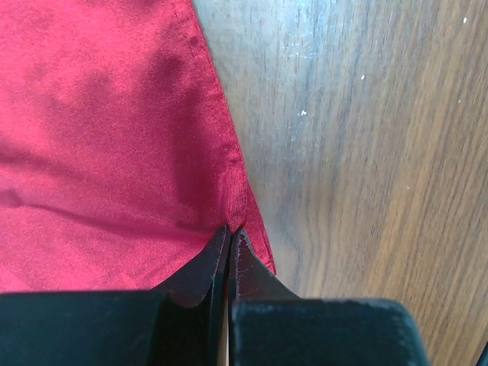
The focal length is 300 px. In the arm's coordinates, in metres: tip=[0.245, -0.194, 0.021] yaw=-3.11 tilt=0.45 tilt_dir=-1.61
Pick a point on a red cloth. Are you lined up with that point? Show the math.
Red cloth: at (123, 171)
Going straight down, the gripper lands at: (232, 224)
Error right in the picture ~ -0.050 m
Error up in the picture ~ 0.033 m
Picture right, in the arm's axes = (cos(yaw), sin(yaw)) = (cos(-3.11), sin(-3.11)) = (-1.000, -0.032)
Picture up, in the arm's axes = (-sin(yaw), cos(yaw)) = (0.032, -1.000)
Move = error right * picture right + error up * picture up = -0.050 * (-1.000, -0.032) + 0.033 * (0.032, -1.000) = (0.051, -0.031) m
Target = tip + move = (0.245, -0.194) + (0.051, -0.031) = (0.296, -0.225) m
Length of the move = sqrt(0.051**2 + (-0.031)**2) = 0.060 m
Lined up (within 0.02 m)? 0.060 >= 0.02, so no
